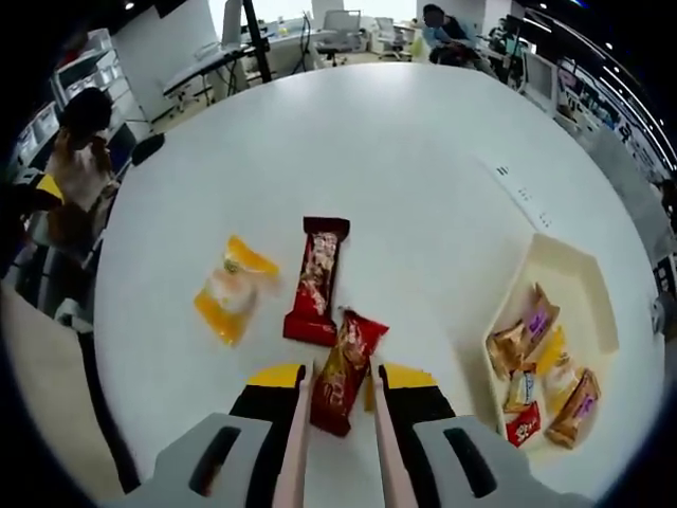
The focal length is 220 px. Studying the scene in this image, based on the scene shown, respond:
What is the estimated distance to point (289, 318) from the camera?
14.8 cm

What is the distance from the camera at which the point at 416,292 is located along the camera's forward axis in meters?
0.160

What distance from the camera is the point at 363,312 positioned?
156mm

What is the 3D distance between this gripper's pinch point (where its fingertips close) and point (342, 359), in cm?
1.4

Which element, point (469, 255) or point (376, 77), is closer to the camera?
point (469, 255)

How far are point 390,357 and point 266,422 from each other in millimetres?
106

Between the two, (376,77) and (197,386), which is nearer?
(197,386)

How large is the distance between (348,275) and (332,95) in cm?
33.6

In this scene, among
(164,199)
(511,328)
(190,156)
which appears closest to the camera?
(511,328)

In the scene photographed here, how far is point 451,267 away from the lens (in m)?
0.167

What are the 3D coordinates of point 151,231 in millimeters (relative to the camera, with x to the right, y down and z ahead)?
(-242, -38, 205)

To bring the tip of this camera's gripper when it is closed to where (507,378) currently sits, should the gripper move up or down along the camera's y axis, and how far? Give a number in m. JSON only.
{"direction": "down", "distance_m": 0.031}

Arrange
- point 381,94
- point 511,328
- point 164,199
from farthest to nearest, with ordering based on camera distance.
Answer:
1. point 381,94
2. point 164,199
3. point 511,328

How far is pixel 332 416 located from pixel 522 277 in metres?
0.179

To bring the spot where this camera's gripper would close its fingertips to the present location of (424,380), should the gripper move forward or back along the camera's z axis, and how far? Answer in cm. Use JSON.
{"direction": "back", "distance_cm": 4.0}

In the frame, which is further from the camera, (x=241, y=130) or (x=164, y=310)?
(x=241, y=130)

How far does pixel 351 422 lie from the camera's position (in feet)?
0.400

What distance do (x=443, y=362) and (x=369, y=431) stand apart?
7.1 centimetres

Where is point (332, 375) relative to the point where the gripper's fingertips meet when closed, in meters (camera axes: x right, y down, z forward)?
(-0.018, 0.017, 0.000)

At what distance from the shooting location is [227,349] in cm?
14.6

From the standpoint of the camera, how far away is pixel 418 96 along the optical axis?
31.1 cm

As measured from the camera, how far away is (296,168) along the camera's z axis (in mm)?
224

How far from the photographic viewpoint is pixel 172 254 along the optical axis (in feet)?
0.612

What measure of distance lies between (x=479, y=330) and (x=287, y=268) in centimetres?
16.0

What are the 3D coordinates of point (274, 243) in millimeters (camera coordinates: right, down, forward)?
(-58, -15, 184)

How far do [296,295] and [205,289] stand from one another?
0.077m

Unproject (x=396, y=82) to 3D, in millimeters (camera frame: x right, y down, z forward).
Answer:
(112, -376, 349)
